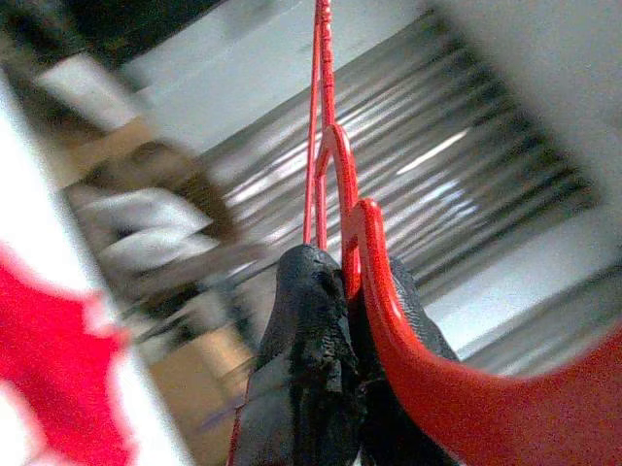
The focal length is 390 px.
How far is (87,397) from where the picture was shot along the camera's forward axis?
0.456 metres

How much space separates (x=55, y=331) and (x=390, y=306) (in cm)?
52.4

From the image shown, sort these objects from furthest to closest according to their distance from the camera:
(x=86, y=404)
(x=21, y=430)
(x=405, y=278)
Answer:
1. (x=86, y=404)
2. (x=21, y=430)
3. (x=405, y=278)

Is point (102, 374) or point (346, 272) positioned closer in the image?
point (346, 272)

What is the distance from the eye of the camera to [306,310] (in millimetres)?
67

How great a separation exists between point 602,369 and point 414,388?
0.083 ft

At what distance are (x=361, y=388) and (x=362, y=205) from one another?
3.4 centimetres

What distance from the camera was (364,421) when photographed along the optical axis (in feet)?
0.211

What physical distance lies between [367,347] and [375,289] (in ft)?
0.033

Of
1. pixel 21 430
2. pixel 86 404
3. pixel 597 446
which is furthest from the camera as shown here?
pixel 86 404

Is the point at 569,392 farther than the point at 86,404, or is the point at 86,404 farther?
the point at 86,404

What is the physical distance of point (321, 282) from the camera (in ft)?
0.240

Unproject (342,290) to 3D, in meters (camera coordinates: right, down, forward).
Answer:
(0.006, 0.012, 0.074)

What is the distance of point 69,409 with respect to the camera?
1.347ft

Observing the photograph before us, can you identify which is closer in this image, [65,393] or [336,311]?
[336,311]

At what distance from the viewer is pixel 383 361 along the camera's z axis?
0.210ft

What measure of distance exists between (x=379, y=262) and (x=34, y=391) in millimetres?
442

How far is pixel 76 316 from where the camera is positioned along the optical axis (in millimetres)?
521

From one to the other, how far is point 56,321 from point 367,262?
530mm

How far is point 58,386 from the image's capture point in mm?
411

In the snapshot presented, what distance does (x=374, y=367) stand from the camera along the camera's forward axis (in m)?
0.065

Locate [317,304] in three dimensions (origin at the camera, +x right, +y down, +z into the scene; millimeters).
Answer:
(1, 13, 68)

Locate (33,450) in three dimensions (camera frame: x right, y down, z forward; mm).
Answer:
(-239, 193, 342)
